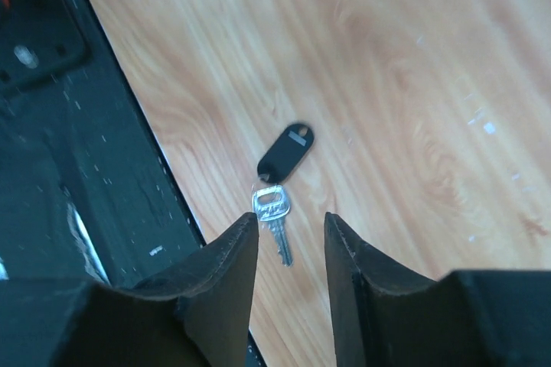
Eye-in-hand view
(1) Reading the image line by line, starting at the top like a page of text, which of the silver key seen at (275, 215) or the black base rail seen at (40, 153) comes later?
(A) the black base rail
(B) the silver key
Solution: B
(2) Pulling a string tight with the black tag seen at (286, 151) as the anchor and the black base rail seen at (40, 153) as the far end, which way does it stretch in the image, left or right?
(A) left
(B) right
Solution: A
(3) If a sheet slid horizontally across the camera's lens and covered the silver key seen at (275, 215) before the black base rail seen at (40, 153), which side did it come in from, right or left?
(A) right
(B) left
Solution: A
